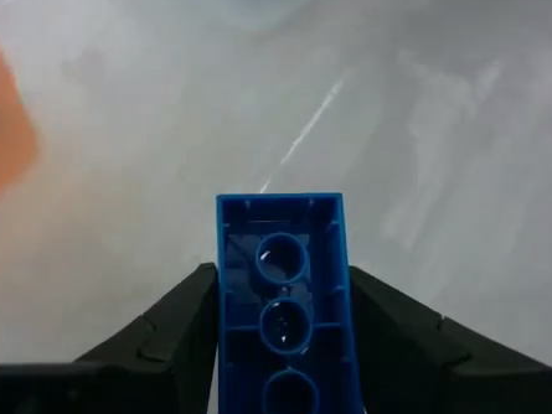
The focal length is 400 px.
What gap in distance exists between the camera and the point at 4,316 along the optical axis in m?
0.165

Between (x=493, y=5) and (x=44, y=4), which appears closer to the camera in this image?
(x=44, y=4)

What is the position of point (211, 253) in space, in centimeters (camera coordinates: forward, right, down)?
(19.0, -3.1, 2.2)

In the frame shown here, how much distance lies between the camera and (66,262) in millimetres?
179

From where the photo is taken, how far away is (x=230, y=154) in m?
0.212

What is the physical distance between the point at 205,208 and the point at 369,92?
0.392 ft

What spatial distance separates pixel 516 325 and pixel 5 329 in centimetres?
23.3

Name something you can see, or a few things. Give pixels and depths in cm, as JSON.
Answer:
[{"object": "blue block", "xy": [280, 283], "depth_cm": 9.1}, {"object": "long side walls", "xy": [225, 296], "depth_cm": 9.1}]

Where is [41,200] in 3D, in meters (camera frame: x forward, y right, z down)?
(0.188, -0.115, -0.003)

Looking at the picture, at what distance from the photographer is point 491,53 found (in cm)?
26.3

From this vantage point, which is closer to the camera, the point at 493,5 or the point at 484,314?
the point at 484,314

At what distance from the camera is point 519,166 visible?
0.232 meters

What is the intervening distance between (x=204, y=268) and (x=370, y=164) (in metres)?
0.142

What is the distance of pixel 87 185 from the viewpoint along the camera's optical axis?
0.194 meters

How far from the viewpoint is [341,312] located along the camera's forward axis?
0.093m

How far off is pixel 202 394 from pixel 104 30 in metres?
0.229

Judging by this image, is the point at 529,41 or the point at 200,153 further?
the point at 529,41

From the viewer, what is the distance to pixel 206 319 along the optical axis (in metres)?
0.079
